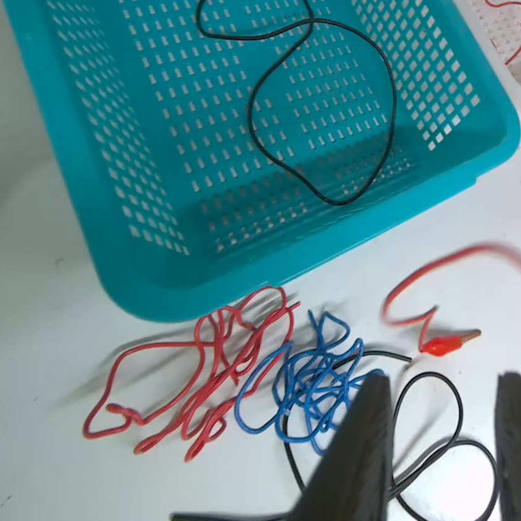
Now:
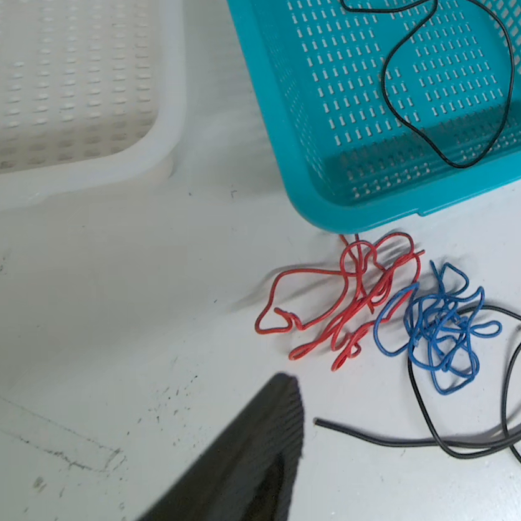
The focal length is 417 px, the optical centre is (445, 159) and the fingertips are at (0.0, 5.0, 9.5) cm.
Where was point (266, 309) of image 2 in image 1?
[97, 407]
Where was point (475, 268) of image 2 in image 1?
[358, 312]
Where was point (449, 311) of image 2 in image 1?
[323, 370]
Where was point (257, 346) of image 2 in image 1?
[89, 450]
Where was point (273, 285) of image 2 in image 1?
[112, 371]
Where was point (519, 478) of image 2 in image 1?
out of view
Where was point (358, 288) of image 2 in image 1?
[217, 360]
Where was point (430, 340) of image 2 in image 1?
[305, 404]
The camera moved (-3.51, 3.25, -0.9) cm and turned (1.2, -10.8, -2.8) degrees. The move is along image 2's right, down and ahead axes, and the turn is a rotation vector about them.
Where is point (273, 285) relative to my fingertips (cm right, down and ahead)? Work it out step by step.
Match in image 1: (112, 371)
Lens distortion: small
Without the rotation = (112, 371) rotated by (-1.2, 10.8, 2.8) degrees = (214, 343)
Disparity in x = 214 − 273 = -59 px
Pixels from centre = 214 − 445 = -231 px
Depth = (focal length × move right − pixels from centre × move ahead) ÷ disparity = (417 × (-3.51) − (-231) × (-0.9)) ÷ (-59) = (-1463.67 − 207.9) ÷ (-59) = -1671.57 ÷ (-59) = 28.3 cm
Right of the camera ≈ -11.7 cm
Down from the camera ≈ 8.0 cm
Offset = (right, down, depth) − fingertips = (-11.7, 8.0, 28.3) − (0.0, 5.0, 9.5) = (-11.7, 3.0, 18.8) cm
Is that point where the fingertips would close? no
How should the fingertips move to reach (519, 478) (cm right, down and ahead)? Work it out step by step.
Match in image 1: out of view, so can't triangulate
Depth by eye ≈ 28.2 cm
Right of the camera ≈ 5.0 cm
Down from the camera ≈ 20.2 cm
Offset = (right, down, depth) − fingertips = (5.0, 20.2, 28.2) − (0.0, 5.0, 9.5) = (5.0, 15.2, 18.7) cm
Is that point where the fingertips would close? no
